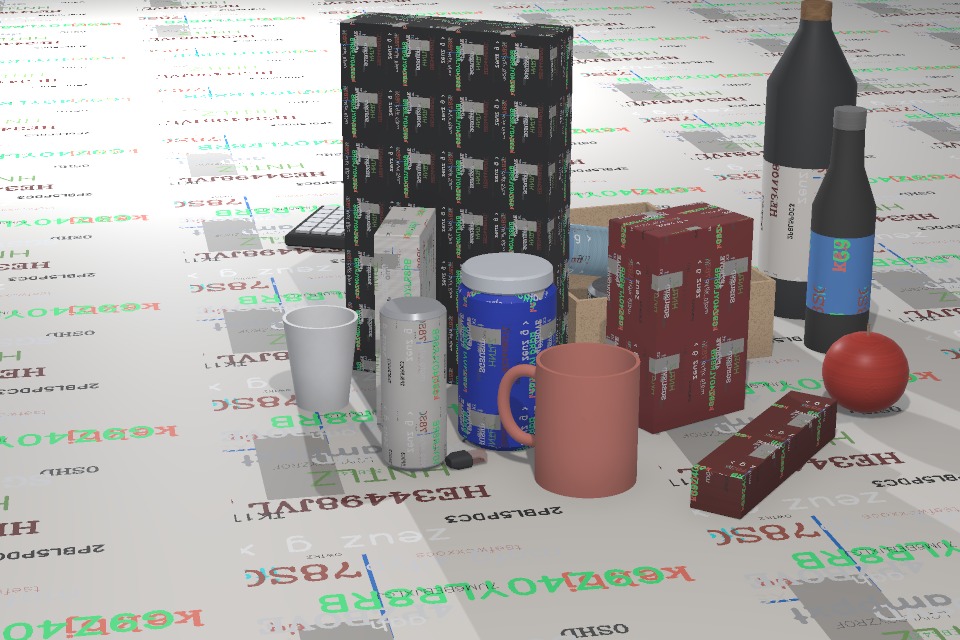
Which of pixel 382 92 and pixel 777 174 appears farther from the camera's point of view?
pixel 777 174

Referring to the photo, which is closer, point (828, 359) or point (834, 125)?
point (828, 359)

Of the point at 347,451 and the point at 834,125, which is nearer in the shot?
the point at 347,451

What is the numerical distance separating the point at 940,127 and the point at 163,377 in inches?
55.61

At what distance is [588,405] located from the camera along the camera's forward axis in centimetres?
144.6

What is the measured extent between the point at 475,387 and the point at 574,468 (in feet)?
0.42

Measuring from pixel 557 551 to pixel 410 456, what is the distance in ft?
0.60

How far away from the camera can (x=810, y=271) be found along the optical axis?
5.858 feet

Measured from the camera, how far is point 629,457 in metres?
1.48

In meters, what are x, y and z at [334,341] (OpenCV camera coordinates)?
(-0.125, 0.018, 1.618)

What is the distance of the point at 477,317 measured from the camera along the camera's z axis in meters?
1.53

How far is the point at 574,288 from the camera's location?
1.97 meters

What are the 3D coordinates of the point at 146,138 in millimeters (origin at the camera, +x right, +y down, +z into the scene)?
(-467, -254, 2637)

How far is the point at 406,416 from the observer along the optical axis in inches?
59.11

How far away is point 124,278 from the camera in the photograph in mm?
2014

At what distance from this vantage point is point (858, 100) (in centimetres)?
289.0

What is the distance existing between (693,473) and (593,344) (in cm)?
14.0
